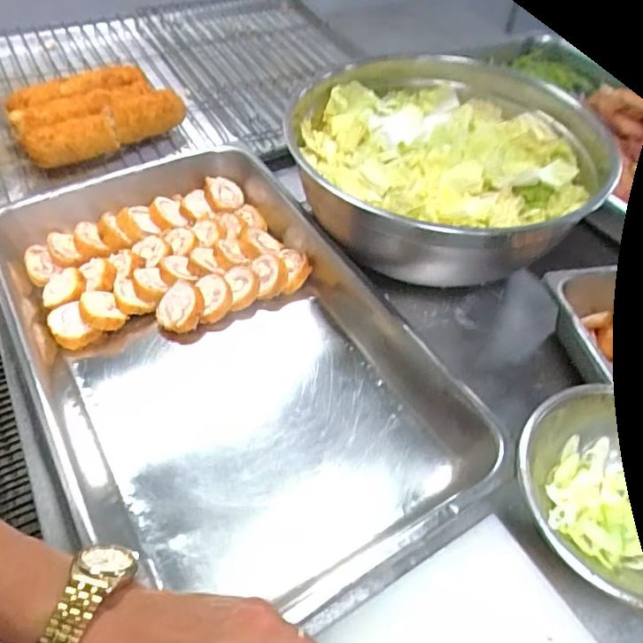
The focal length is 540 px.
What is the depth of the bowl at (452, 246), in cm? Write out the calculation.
Edges: (295, 161), (622, 161)
Real size ≈ 38.6 cm
Size in the image = 622 − 295 = 327 px
Distance from the camera = focal length × real size ÷ size in the image = 540 × 38.6 ÷ 327 = 63.7 cm
